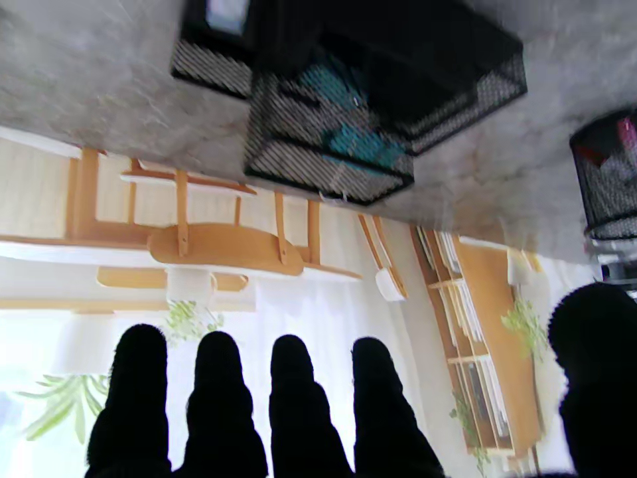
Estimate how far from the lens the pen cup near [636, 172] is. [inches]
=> 12.3
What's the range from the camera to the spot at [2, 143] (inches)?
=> 13.8
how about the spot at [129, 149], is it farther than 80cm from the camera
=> no
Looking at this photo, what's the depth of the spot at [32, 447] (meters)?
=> 0.259
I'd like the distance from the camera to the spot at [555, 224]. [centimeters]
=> 60.4
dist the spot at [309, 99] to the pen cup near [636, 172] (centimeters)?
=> 30.1
